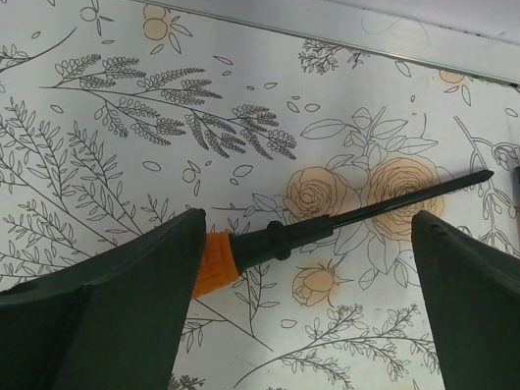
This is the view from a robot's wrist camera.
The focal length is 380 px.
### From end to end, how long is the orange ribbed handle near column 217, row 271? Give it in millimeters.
Somewhere around 21 mm.

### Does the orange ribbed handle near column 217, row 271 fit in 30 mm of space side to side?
yes

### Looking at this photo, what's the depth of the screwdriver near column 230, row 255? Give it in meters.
Maybe 0.144 m.

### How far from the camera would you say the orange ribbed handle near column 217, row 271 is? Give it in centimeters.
It's about 14.3 cm away.

